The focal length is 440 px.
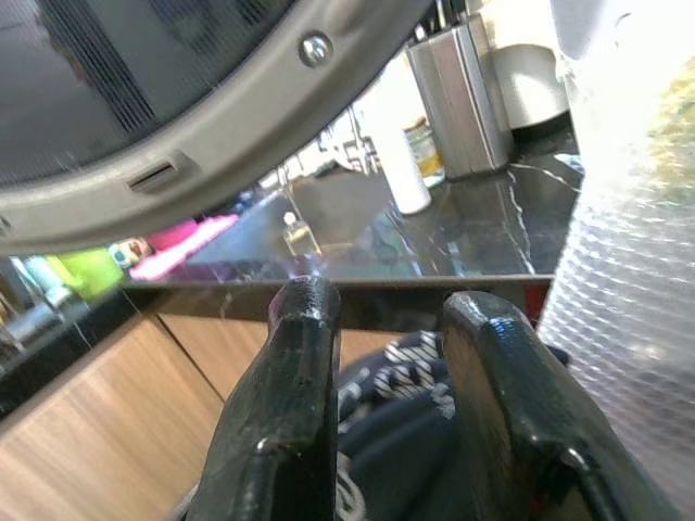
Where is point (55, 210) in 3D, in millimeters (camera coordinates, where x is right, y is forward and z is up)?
(-120, 178, 20)

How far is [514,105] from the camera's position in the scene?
715 mm

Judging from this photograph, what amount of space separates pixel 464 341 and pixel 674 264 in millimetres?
164

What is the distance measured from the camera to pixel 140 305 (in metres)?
1.021

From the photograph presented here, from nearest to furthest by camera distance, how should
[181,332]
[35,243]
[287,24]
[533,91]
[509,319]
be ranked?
[509,319] → [287,24] → [35,243] → [533,91] → [181,332]

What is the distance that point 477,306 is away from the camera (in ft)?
0.281

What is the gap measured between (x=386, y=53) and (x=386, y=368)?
0.516ft

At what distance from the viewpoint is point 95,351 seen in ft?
3.146

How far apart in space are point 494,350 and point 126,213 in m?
0.158

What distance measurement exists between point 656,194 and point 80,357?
1066mm

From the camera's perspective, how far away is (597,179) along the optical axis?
21.9 cm

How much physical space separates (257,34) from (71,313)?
1033mm

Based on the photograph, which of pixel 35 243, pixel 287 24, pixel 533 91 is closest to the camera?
pixel 287 24

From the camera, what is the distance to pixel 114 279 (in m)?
1.025

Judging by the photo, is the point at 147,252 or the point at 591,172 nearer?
the point at 591,172

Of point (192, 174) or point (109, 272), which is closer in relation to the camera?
point (192, 174)

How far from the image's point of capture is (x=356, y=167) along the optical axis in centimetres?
101.2

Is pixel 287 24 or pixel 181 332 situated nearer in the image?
pixel 287 24

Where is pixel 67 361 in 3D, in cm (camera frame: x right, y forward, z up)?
(-60.5, 93.1, -21.8)

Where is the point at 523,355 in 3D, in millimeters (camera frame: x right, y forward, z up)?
(26, 69, -15)

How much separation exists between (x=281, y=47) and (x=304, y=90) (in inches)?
0.55

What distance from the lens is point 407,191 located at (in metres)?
0.700

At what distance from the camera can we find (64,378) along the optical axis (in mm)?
923
